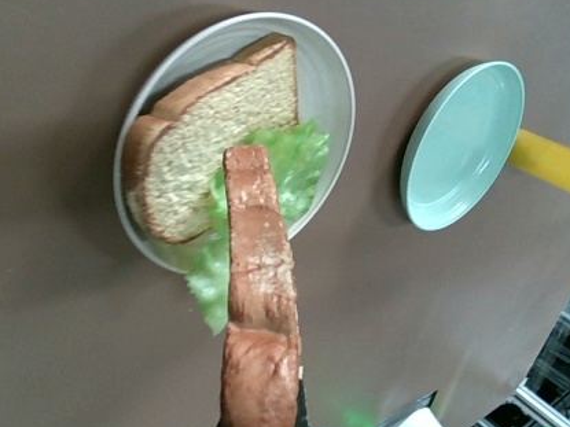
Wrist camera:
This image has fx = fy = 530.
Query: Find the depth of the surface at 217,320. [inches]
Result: 14.9
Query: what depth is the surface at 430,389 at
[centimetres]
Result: 96.7
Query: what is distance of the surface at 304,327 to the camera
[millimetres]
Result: 578
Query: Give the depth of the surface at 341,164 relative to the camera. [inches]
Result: 17.2
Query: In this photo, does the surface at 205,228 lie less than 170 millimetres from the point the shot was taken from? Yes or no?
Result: No.
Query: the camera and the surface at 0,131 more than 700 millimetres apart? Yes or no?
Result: No.
